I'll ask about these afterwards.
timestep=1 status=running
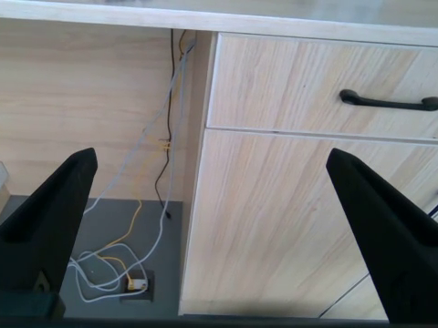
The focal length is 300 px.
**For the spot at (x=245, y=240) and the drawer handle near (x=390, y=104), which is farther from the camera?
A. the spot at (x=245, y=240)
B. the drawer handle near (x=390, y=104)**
A

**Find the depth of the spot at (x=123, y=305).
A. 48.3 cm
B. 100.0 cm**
B

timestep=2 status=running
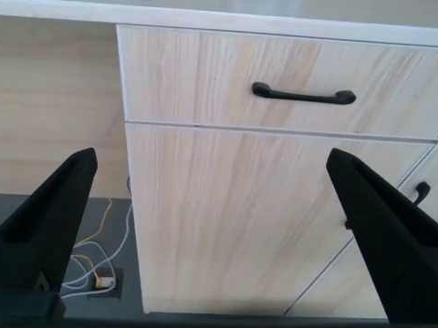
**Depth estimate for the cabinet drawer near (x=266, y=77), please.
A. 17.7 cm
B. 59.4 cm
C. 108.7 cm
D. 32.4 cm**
D

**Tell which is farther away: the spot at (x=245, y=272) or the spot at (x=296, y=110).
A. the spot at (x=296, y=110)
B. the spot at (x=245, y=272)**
B

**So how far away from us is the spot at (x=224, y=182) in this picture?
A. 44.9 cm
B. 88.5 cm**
A

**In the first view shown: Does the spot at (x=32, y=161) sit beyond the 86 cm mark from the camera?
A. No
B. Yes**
B

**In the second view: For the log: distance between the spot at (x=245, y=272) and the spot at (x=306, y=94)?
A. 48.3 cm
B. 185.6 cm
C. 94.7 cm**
A

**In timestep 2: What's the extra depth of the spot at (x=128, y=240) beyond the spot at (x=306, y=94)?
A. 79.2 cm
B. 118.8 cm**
A

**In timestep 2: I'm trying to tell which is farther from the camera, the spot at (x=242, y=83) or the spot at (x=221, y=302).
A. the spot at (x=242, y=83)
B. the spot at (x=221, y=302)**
B

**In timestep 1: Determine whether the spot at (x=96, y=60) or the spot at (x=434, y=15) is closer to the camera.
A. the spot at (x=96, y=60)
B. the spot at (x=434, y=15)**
B

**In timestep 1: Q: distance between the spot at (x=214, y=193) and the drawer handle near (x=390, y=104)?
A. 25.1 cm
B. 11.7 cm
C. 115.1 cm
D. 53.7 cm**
A

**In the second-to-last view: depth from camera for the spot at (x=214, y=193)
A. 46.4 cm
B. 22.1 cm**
A

